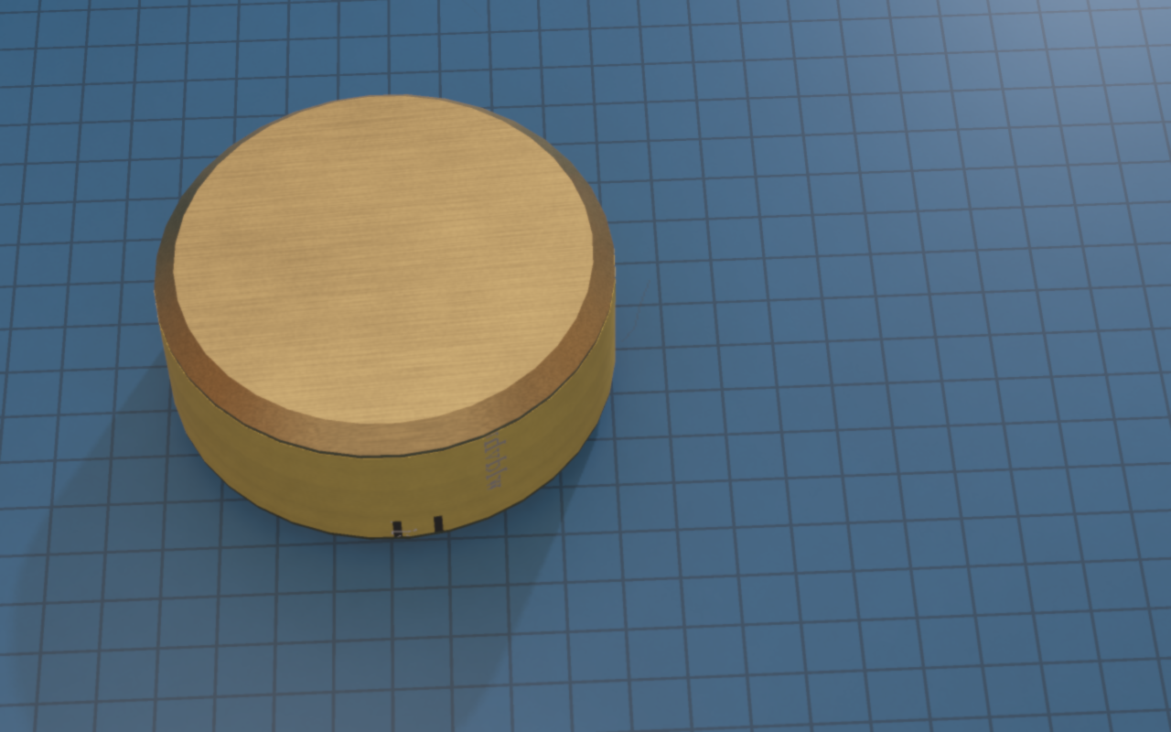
Is the surface at <836, 670> nearer to the point the photo was taken from than the surface at <694, 100>? Yes or no?
Answer: Yes
How far away from the viewer does the surface at <515, 288> sit? I need it in mm.
Answer: 544 mm
Distance of the can at <388, 315> from the lens? I need it in mm.
Answer: 540 mm
How long would a straight line from the can at <388, 315> to the surface at <1122, 378> be? I need it in mm.
Answer: 143 mm
